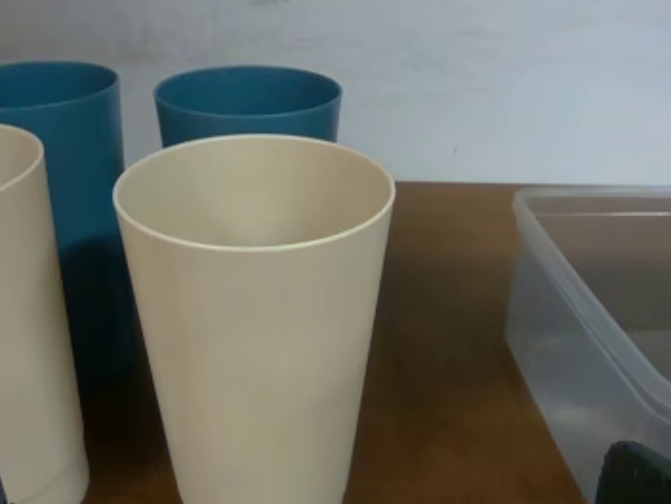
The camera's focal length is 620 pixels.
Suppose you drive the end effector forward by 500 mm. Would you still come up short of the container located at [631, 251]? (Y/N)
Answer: N.
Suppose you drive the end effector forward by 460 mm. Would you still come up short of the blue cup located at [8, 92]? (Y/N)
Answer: N.
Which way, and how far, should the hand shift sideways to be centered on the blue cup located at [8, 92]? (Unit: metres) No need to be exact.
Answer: Estimate: 0.16 m left.
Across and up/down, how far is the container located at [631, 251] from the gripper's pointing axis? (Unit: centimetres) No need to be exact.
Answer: The gripper should go 20 cm right and 9 cm down.
